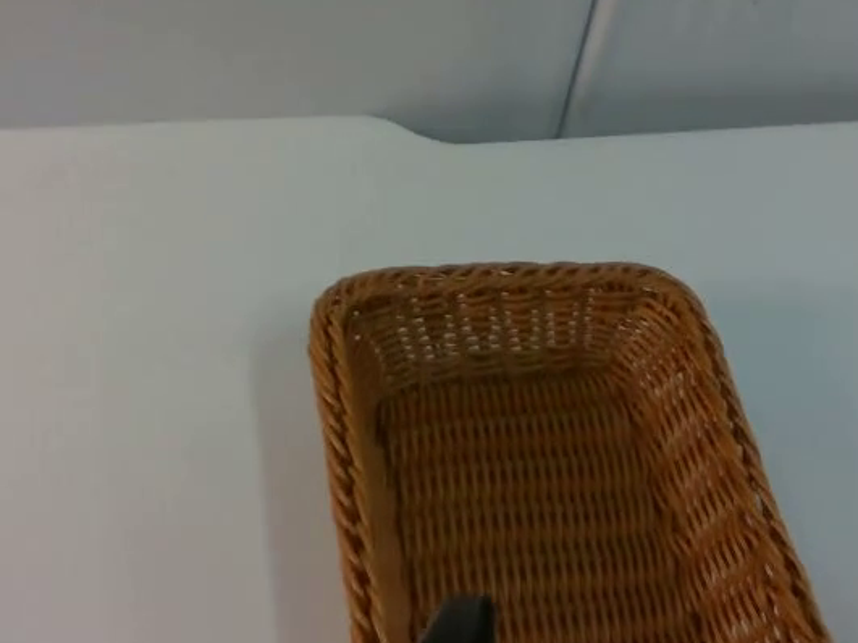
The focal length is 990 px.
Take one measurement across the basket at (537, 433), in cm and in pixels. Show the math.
Physical span ≈ 18.7 cm
Opposite edges: (342, 553), (769, 492)
Span in the image = sqrt((769 - 342)^2 + (553 - 492)^2) = 431 px
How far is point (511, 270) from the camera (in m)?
0.479
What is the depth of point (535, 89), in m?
0.649
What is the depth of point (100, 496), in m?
0.441
